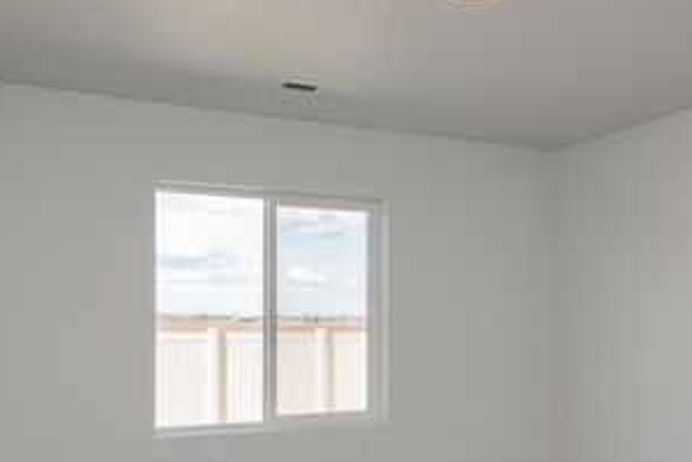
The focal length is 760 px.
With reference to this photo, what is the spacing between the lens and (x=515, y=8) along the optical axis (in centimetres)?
262

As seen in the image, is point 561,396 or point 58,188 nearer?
point 58,188

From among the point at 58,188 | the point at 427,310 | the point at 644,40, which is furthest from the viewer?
the point at 427,310

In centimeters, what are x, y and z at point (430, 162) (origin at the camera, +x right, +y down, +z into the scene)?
(48, -37, 436)

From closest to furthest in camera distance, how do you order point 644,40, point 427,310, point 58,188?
point 644,40, point 58,188, point 427,310

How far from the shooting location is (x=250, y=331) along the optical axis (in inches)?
157

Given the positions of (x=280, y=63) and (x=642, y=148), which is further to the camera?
(x=642, y=148)

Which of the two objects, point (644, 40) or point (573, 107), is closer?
point (644, 40)

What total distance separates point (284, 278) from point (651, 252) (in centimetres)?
193

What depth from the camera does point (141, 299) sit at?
12.0ft

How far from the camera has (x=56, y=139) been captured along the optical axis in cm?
359

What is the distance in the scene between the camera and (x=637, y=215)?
13.2 feet

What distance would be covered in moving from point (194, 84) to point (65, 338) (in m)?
1.27

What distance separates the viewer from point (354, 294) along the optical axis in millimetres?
4246

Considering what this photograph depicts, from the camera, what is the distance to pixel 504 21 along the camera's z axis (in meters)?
2.74

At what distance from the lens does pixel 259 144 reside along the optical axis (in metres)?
3.96

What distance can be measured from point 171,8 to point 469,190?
2225 mm

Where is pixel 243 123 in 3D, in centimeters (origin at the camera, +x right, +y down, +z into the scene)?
(-50, -52, 394)

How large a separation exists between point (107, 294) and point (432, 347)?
1.76 metres

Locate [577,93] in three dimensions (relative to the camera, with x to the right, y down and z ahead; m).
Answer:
(1.06, -0.62, 3.52)

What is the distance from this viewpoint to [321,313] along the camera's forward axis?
13.7 ft

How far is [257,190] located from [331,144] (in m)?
0.47

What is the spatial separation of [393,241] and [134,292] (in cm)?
140
